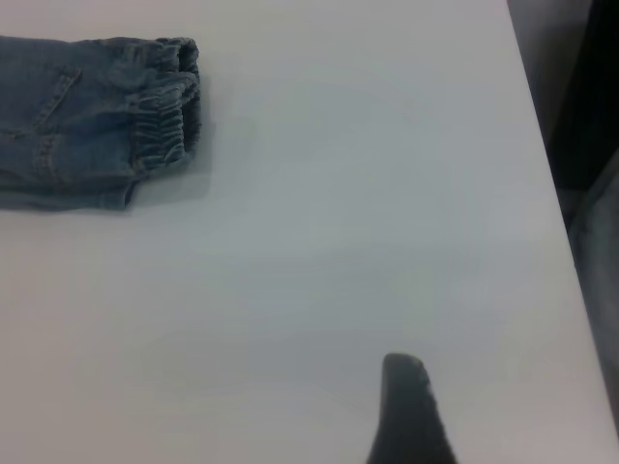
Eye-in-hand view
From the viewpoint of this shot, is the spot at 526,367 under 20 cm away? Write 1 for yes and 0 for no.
0
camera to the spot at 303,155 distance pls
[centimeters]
51.7 cm.
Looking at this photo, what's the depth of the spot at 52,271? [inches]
18.4 in.
